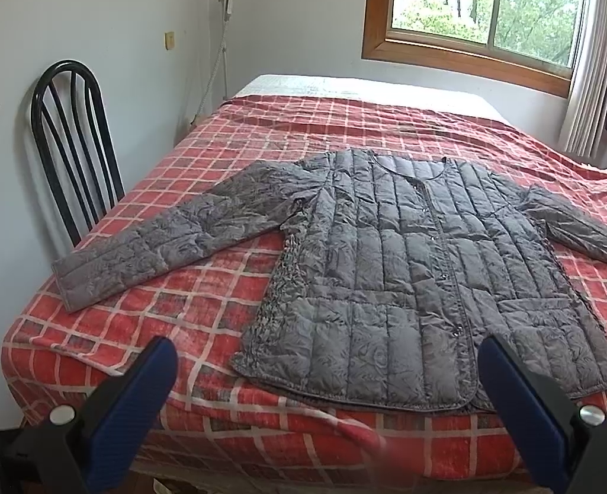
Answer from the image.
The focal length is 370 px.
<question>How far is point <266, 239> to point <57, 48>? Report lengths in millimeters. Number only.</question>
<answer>1019</answer>
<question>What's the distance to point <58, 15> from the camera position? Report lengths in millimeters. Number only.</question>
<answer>787</answer>
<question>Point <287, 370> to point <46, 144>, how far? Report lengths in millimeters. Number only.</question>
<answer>1025</answer>
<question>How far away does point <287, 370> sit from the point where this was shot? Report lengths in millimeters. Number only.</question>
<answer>339</answer>
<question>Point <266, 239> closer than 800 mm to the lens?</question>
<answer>Yes</answer>
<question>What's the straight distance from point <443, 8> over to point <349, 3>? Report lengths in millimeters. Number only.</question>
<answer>620</answer>
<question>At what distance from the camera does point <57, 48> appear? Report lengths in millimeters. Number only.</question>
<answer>844</answer>
